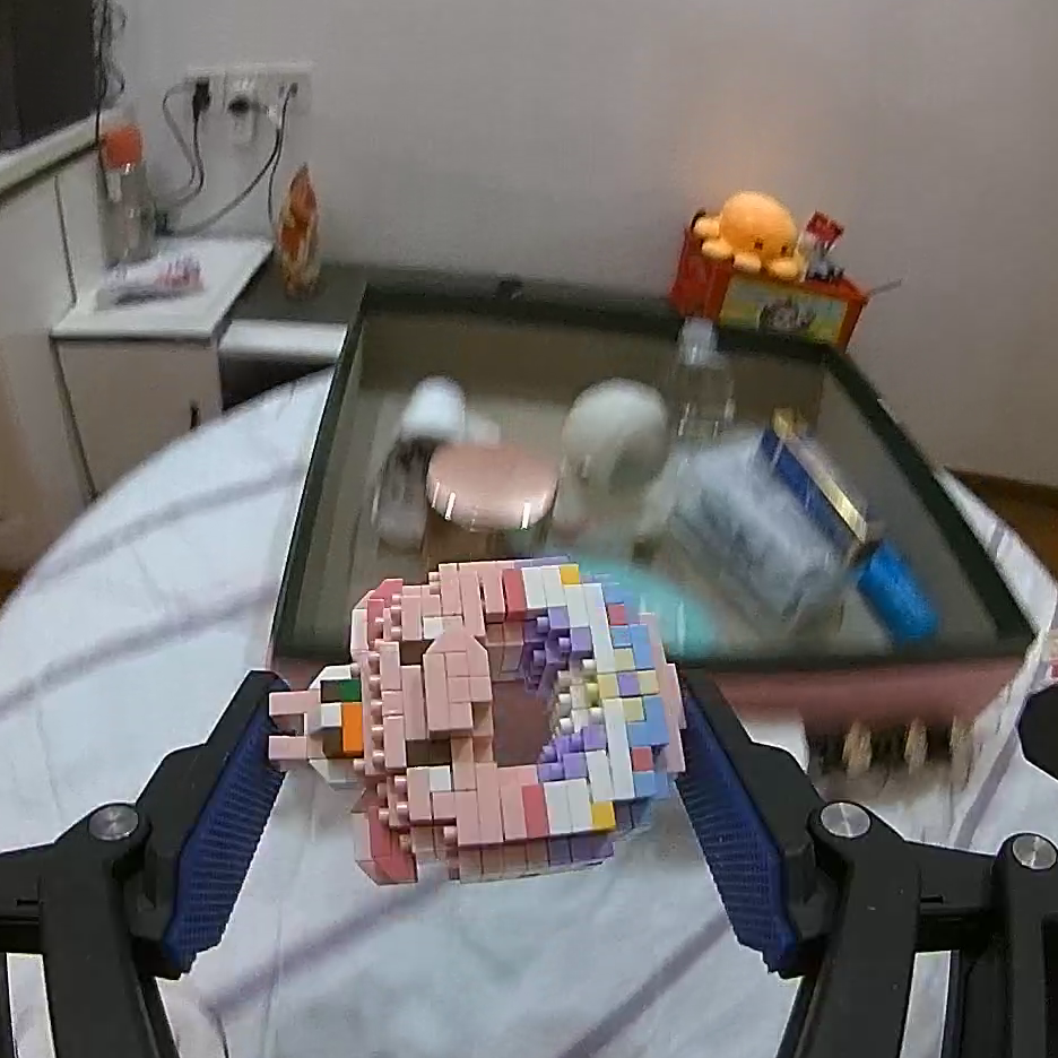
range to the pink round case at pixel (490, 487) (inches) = 9.4
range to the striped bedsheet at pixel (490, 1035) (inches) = 5.8
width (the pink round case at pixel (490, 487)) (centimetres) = 4.5
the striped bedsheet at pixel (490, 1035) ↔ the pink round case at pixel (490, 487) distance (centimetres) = 17.4
